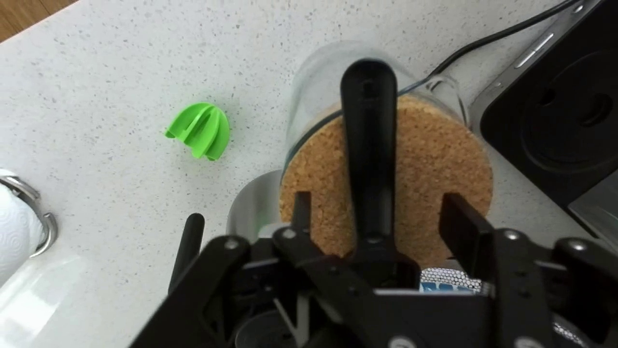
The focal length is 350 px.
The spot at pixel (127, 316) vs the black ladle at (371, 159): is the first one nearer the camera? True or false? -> False.
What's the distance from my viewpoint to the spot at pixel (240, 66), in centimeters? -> ~36.0 centimeters.
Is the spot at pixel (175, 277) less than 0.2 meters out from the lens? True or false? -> False.
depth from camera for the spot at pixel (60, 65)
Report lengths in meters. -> ~0.356 meters.
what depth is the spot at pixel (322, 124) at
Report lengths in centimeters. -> ~16.9 centimeters.
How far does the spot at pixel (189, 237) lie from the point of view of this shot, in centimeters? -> ~35.4 centimeters.
